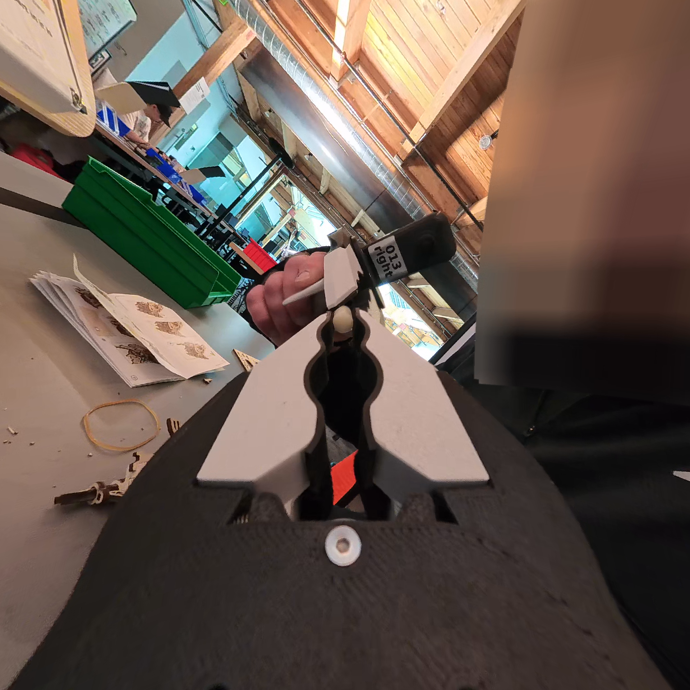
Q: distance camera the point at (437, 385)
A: about 9 centimetres
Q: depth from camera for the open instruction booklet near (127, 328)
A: about 31 centimetres
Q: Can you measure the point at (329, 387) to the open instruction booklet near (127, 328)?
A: about 25 centimetres
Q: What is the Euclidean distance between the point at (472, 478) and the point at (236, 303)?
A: about 375 centimetres
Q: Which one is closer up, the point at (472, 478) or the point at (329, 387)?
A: the point at (472, 478)
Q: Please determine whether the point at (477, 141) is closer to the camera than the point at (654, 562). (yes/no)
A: no
